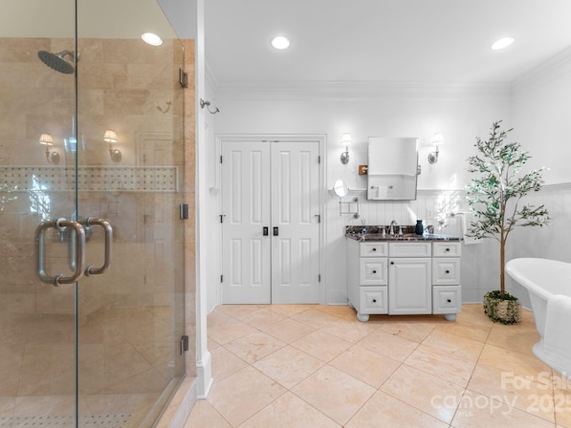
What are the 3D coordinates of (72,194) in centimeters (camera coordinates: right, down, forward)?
(-90, -8, 103)

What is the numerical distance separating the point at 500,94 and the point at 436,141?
1.11m

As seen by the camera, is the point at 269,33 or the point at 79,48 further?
the point at 269,33

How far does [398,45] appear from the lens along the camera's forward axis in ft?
7.56

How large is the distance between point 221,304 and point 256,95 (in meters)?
2.66

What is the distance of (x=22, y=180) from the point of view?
43.3 inches

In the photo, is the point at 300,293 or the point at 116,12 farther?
the point at 300,293

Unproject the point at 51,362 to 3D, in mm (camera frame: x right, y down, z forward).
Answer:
(-1127, 718, 1186)

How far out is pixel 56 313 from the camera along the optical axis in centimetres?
116

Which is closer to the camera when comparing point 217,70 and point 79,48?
point 79,48

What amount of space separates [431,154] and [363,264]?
173 centimetres

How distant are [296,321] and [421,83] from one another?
3.24 metres

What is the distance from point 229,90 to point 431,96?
258 cm

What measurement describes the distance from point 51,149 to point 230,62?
2.11 metres

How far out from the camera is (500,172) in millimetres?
2462

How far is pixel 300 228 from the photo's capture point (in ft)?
9.86

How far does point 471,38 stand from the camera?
2184mm

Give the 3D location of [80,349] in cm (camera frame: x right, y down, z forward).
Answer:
(-91, 60, 109)

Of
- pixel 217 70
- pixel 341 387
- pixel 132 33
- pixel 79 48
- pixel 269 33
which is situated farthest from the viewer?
pixel 217 70

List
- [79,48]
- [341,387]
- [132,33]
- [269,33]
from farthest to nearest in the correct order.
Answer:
[269,33] → [341,387] → [132,33] → [79,48]

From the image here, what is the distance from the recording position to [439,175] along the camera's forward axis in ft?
9.80

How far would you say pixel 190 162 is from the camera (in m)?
1.55

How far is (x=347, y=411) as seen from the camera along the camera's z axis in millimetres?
1363
